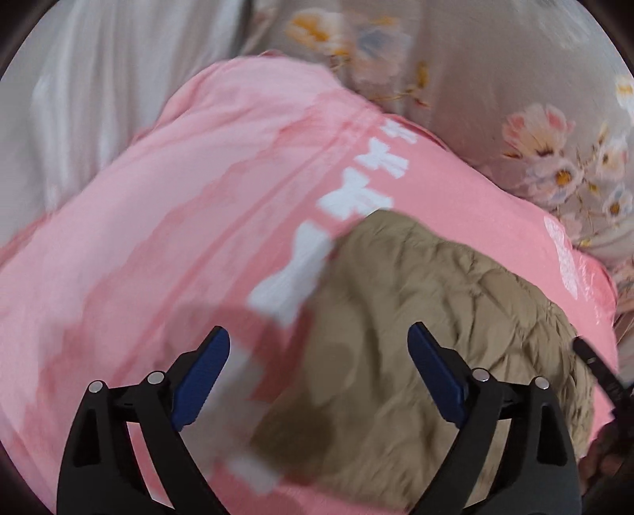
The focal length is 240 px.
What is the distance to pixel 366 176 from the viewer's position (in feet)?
1.20

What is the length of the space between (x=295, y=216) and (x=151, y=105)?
356mm

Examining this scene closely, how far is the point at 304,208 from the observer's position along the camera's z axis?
0.942ft

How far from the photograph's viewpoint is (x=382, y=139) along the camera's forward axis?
1.455 feet

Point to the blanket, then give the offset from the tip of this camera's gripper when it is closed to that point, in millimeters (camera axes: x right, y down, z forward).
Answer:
(178, 198), offset (-165, -105, 123)

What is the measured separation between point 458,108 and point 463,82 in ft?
0.24

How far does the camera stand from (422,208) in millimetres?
358

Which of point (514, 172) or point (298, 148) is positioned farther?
point (514, 172)

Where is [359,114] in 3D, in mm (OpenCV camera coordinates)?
(90, -302, 450)

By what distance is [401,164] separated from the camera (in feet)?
1.38

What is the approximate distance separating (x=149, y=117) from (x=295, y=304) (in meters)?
0.42

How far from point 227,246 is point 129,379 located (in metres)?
0.16

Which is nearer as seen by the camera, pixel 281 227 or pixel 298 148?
pixel 281 227

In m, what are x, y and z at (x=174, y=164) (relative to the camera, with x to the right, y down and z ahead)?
(-0.200, -0.131, 0.284)

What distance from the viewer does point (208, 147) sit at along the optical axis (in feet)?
1.05

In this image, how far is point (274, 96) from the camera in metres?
0.36

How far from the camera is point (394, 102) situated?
503mm

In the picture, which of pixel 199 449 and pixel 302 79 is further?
pixel 302 79
